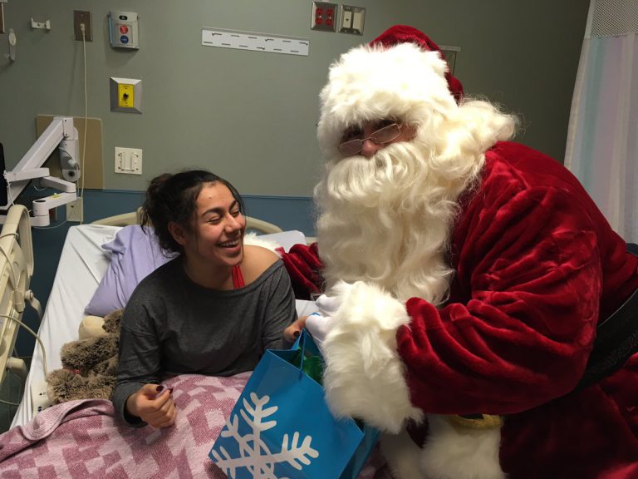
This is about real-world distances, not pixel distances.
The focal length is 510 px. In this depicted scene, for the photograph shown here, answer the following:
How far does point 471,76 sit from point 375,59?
1.74m

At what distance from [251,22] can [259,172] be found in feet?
2.33

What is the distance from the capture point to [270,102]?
251 centimetres

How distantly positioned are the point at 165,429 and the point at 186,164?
1.54 meters

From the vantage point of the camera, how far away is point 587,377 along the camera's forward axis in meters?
1.00

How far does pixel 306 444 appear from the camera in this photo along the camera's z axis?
1021mm

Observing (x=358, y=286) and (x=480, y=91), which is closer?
(x=358, y=286)

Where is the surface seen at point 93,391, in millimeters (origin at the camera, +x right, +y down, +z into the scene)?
(-658, 442, 1481)

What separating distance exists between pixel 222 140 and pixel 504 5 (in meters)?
1.62

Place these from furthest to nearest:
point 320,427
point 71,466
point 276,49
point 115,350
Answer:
point 276,49
point 115,350
point 71,466
point 320,427

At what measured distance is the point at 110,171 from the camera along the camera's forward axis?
8.04 ft

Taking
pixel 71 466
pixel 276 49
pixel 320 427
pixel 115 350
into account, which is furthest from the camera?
pixel 276 49

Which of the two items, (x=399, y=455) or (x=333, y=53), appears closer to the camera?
(x=399, y=455)

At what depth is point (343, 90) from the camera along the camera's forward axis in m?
1.18

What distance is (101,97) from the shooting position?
7.69ft

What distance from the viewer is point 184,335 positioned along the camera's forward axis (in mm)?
1376

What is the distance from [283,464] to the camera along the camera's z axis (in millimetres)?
1051

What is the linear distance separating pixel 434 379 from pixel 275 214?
191 centimetres

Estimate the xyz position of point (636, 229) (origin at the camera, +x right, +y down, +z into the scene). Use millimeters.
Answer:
(1329, -40, 2125)

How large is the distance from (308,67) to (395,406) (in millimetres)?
1946

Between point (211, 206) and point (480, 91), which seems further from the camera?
point (480, 91)

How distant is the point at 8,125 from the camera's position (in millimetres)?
2312

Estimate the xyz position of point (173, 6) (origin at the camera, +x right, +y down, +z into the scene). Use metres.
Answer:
(-0.66, -1.05, 2.28)
